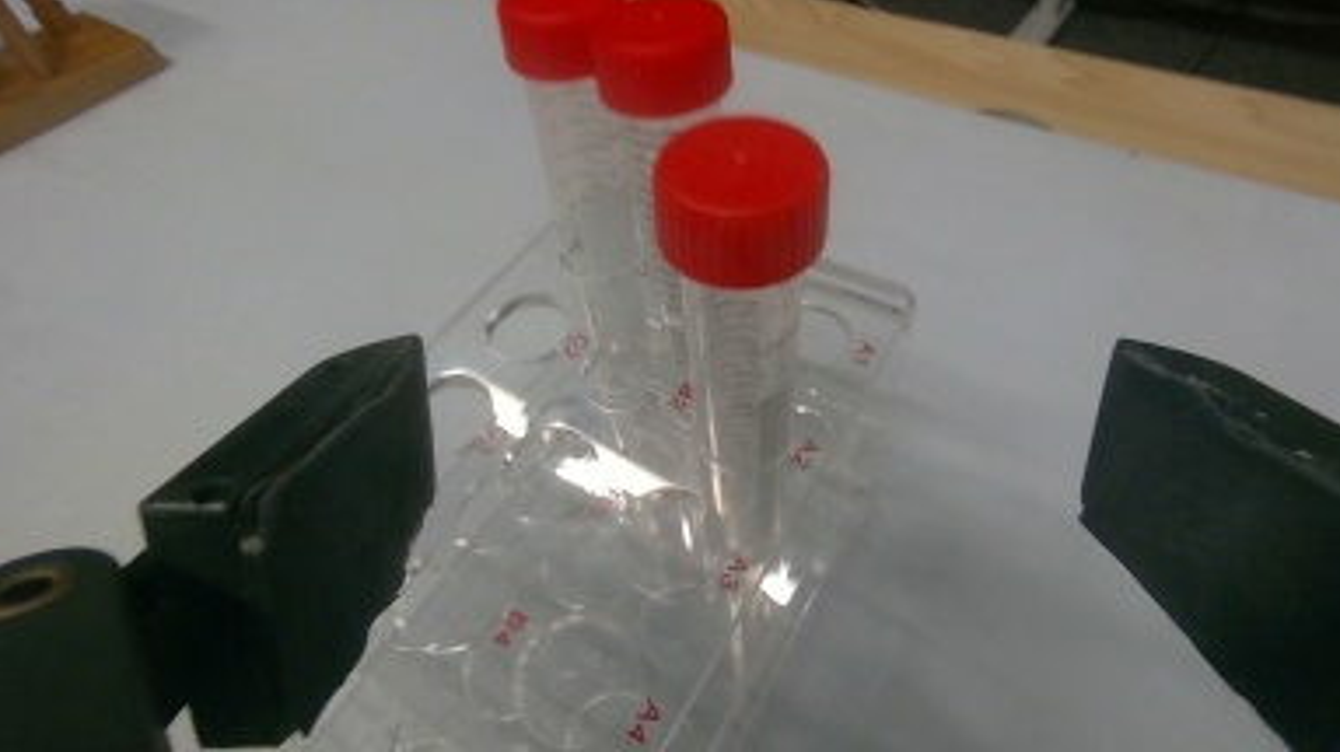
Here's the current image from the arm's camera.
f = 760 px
will need to grip the red screw cap located at 739,180, how wide is it
=> About 0.8 inches
